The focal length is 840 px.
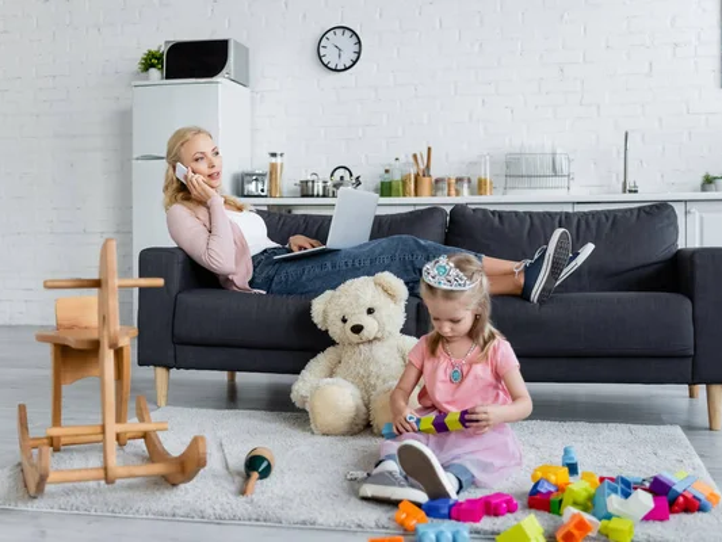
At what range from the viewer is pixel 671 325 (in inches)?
100

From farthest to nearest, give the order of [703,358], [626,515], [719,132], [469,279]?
[719,132] → [703,358] → [469,279] → [626,515]

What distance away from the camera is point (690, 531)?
62.5 inches

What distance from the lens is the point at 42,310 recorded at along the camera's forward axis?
5.89m

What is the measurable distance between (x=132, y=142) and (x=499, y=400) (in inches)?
165

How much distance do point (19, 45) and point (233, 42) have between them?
1.72 metres

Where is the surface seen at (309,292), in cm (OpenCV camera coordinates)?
(-18, 7, 288)

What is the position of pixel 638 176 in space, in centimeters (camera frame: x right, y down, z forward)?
(167, -57, 505)

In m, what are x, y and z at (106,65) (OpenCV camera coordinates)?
(-1.73, -1.39, 5.73)

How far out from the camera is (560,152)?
16.5 ft

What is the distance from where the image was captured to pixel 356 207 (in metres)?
2.95

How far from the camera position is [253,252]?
124 inches

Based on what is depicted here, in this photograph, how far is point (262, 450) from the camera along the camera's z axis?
1.94 m

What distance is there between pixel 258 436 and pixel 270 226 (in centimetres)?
134

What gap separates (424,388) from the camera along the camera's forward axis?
212 cm

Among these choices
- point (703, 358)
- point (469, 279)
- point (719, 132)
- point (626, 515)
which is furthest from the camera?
point (719, 132)

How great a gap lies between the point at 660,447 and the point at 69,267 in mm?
4583

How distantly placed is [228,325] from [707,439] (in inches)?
60.0

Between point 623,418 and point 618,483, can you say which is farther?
point 623,418

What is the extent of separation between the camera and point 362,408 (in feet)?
7.97

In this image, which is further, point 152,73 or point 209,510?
point 152,73

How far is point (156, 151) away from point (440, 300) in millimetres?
3546

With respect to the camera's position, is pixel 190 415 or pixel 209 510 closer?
pixel 209 510
